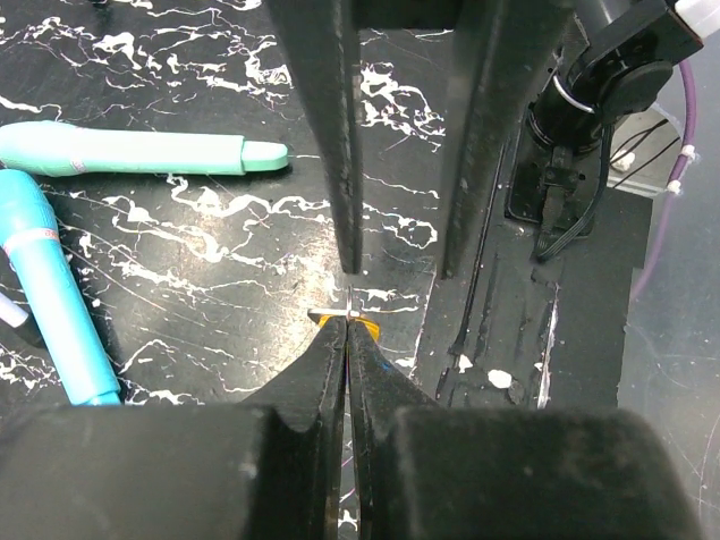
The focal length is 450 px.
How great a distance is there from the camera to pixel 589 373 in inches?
13.06

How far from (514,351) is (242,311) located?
8.39 inches

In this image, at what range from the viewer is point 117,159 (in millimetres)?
357

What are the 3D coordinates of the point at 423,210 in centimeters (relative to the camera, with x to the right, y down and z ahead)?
(5.3, -4.9, 37.2)

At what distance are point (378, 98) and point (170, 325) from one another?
26.6 centimetres

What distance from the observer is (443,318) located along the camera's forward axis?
348mm

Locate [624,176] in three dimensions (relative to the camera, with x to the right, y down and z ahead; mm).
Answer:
(226, -80, 380)

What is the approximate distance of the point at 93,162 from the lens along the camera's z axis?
35.8cm

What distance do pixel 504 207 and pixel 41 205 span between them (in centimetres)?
37.4

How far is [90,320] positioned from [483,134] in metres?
0.332

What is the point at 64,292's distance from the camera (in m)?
0.324

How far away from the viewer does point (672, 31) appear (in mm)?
253

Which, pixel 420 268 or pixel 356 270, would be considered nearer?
pixel 356 270

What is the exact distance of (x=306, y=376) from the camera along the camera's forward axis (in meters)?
0.092

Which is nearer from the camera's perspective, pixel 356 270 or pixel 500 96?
pixel 500 96

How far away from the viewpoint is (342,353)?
0.364ft

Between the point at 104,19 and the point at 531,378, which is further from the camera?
the point at 104,19
